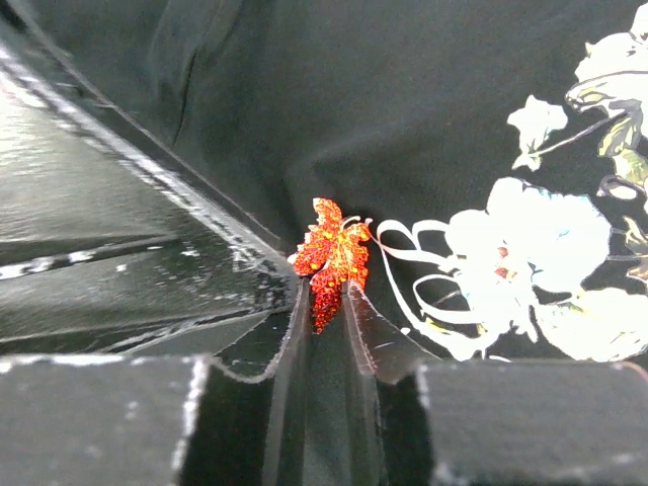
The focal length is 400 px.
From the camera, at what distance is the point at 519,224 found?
153 mm

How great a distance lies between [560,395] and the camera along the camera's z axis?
3.2 centimetres

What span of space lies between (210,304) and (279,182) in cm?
8.2

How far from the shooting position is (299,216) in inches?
6.35

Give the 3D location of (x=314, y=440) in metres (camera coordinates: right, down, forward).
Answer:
(-0.006, 0.077, 0.156)

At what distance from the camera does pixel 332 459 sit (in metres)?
0.15

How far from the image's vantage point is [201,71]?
163 millimetres

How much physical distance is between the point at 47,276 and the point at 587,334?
0.561 ft

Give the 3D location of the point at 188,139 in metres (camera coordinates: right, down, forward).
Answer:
(-0.059, -0.045, 0.168)

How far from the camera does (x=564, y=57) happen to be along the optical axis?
153mm

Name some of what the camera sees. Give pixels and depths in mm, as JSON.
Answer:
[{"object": "brooch", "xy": [332, 258], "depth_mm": 137}]

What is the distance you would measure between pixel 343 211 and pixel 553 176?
3.24 inches

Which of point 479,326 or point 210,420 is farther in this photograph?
point 479,326

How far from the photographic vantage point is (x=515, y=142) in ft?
0.51

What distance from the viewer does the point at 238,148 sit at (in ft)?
0.54

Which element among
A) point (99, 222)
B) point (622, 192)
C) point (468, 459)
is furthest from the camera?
point (622, 192)

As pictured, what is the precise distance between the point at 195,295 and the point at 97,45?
15.1 centimetres
